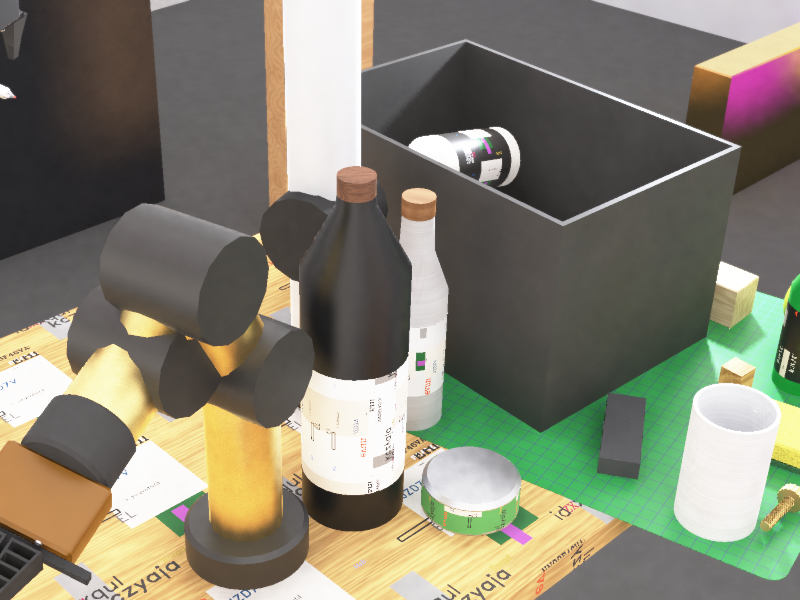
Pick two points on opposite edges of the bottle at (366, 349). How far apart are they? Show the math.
Real span: about 7.5 cm
Endpoints: (314, 349), (408, 349)
Span in the image = 408 - 314 = 94 px
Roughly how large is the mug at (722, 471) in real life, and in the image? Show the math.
Real span: about 13.2 cm
Endpoints: (707, 538), (742, 385)
Span in the image = sqrt((742 - 707)^2 + (538 - 385)^2) = 157 px
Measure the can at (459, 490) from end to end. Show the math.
Real span: about 8.2 cm
Endpoints: (421, 487), (519, 495)
Span in the image = sqrt((519 - 421)^2 + (495 - 487)^2) = 98 px
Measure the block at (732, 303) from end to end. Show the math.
Real span: about 6.5 cm
Endpoints: (728, 327), (739, 269)
Span in the image = sqrt((739 - 728)^2 + (327 - 269)^2) = 59 px
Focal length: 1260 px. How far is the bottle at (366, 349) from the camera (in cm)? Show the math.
Depth = focal length * real span / span in the image = 1260 * 7.5 / 94 = 100.5 cm
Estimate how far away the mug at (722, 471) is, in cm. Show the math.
Depth = focal length * real span / span in the image = 1260 * 13.2 / 157 = 105.9 cm
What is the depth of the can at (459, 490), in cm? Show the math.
Depth = focal length * real span / span in the image = 1260 * 8.2 / 98 = 105.4 cm
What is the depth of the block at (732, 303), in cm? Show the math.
Depth = focal length * real span / span in the image = 1260 * 6.5 / 59 = 138.8 cm
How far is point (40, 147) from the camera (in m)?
3.26
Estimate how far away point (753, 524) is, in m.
1.07
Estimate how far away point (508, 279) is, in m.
1.15
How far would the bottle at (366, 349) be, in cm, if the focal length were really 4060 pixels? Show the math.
Depth = focal length * real span / span in the image = 4060 * 7.5 / 94 = 323.9 cm
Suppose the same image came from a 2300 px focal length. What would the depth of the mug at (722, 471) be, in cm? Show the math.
Depth = focal length * real span / span in the image = 2300 * 13.2 / 157 = 193.4 cm
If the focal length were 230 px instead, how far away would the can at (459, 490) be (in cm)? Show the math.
Depth = focal length * real span / span in the image = 230 * 8.2 / 98 = 19.2 cm
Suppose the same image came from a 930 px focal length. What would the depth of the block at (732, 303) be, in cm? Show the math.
Depth = focal length * real span / span in the image = 930 * 6.5 / 59 = 102.5 cm
